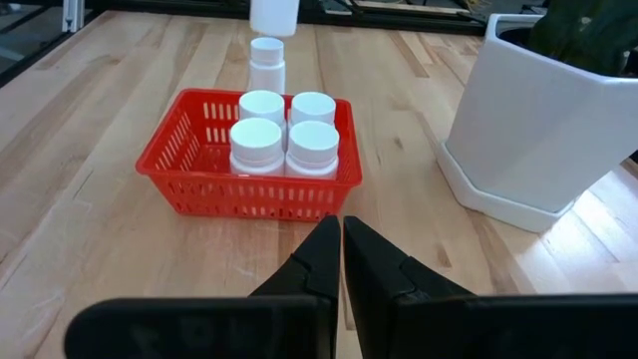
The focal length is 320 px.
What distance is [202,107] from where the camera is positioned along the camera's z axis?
0.294 m

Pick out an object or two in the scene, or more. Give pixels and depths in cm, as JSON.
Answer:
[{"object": "basket", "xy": [189, 189], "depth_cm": 22.7}]

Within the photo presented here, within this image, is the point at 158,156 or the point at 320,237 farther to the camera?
the point at 158,156

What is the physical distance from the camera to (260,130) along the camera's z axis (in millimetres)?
230

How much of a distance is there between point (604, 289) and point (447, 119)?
23.2 cm

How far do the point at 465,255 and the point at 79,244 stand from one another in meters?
0.291

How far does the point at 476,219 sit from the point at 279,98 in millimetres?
200

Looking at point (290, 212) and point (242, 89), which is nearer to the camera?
point (290, 212)

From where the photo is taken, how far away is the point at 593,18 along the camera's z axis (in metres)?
0.201

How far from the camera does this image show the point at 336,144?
8.98 inches

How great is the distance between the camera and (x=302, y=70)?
46.7 cm

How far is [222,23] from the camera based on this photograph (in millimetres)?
568

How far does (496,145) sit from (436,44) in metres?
0.408

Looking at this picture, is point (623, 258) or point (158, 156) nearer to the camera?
point (158, 156)

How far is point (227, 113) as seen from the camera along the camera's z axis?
0.986 feet

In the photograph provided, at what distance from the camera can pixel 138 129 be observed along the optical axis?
33.5 centimetres

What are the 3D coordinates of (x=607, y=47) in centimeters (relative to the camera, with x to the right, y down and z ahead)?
(18.8, -8.5, 20.7)

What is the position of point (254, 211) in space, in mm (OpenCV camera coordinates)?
(-48, 25, 252)
